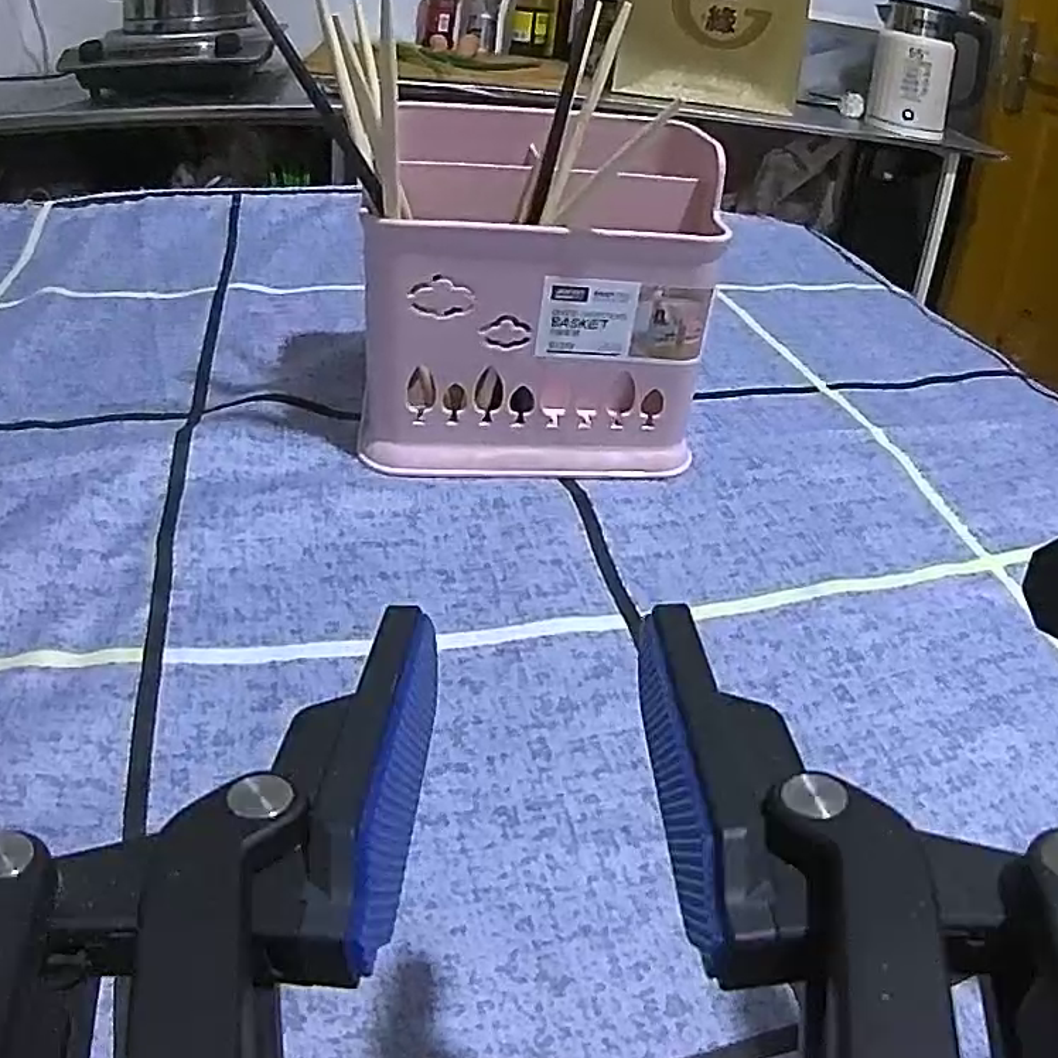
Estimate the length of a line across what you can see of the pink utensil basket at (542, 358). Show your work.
Real span ≈ 13.7 cm
Edge pixels: (365, 288), (712, 294)
Span in the image = √((712 - 365)² + (294 - 288)²) = 347 px
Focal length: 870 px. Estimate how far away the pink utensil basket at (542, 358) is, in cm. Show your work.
Distance from the camera = focal length × real span / span in the image = 870 × 13.7 / 347 = 34.3 cm
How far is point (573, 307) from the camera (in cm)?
34.1
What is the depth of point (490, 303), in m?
0.336
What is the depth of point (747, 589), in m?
0.317
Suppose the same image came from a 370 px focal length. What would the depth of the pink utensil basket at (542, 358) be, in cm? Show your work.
Distance from the camera = focal length × real span / span in the image = 370 × 13.7 / 347 = 14.6 cm
